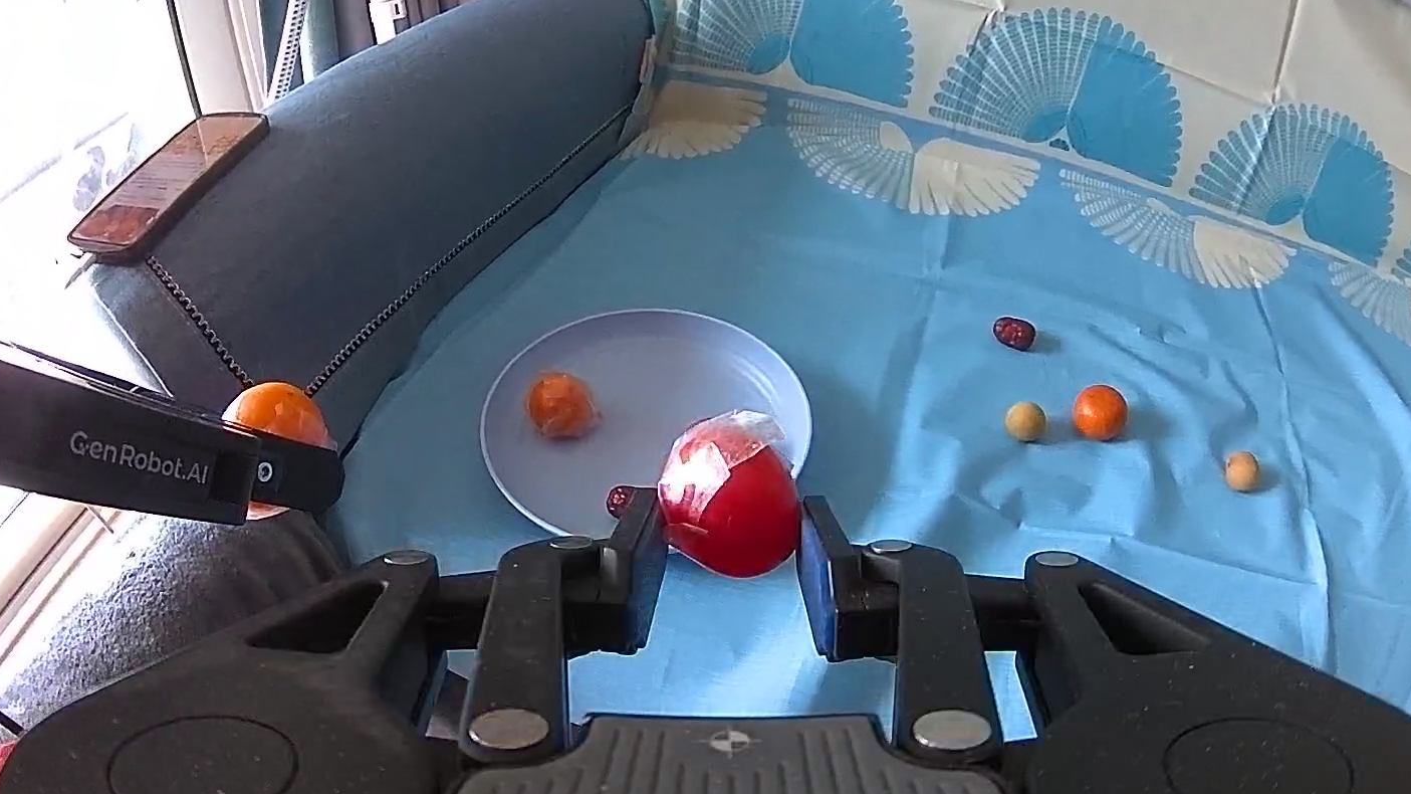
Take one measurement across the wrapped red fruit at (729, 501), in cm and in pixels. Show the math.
Physical size: about 3.2 cm
Endpoints: (714, 417), (743, 578)
Size in the image = sqrt((743 - 714)^2 + (578 - 417)^2) = 164 px
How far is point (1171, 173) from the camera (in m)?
0.687
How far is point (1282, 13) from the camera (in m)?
0.565
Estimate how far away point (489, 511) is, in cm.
40.6
